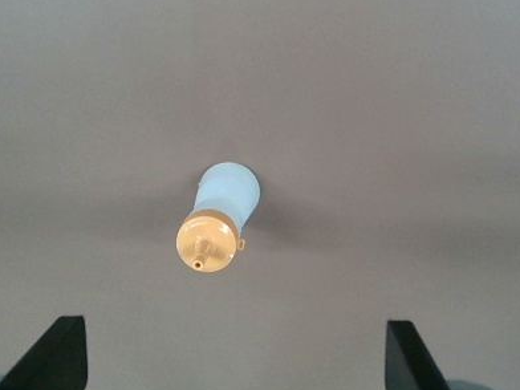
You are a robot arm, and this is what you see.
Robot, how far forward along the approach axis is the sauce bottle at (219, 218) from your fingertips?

0.282 metres

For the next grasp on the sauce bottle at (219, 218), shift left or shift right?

left

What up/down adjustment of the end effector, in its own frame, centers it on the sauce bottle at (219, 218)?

down: 0.038 metres

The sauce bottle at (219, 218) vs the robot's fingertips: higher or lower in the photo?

higher

